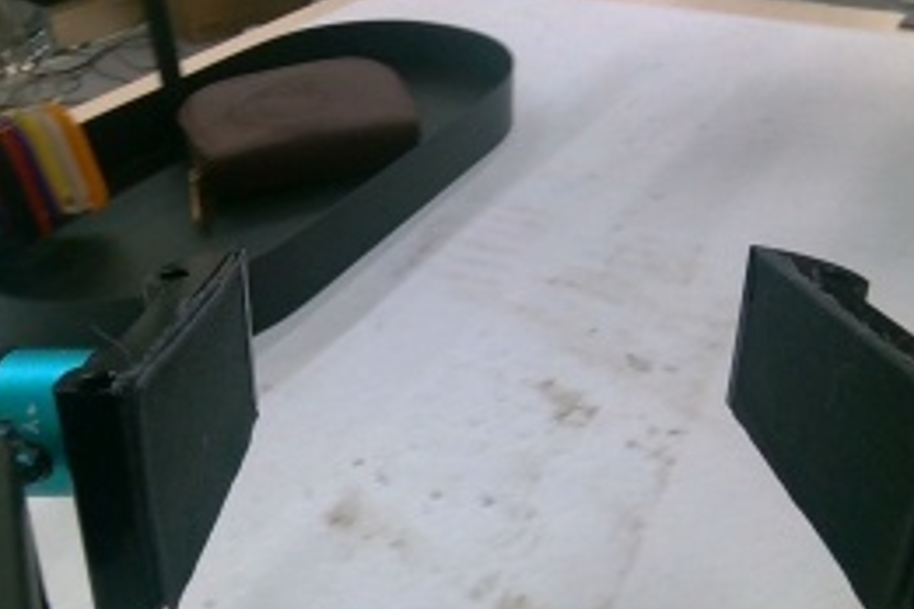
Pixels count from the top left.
* **the brown leather pouch breadth:** 10.7 cm.
* **the brown leather pouch z-depth:** 34.5 cm.
